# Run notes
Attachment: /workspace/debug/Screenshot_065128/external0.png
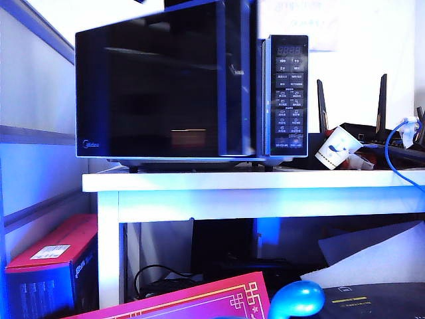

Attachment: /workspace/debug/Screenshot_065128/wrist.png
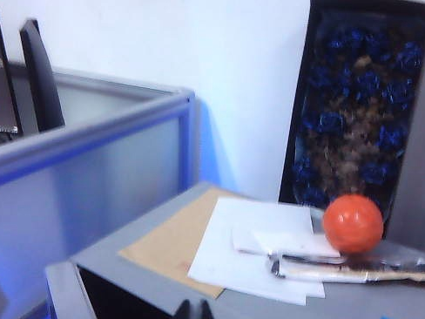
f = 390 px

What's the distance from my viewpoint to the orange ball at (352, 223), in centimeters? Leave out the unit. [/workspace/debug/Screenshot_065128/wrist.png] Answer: 50.1
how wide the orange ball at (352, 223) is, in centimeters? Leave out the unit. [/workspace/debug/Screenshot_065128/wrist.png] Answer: 7.4
